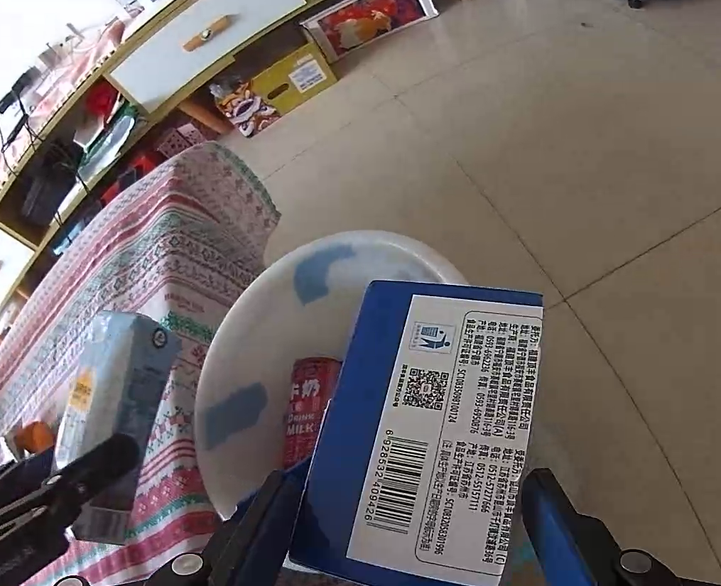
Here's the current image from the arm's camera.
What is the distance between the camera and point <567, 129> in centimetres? 63.0 cm.
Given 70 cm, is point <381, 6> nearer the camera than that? Nope.
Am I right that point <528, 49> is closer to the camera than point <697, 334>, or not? Nope.
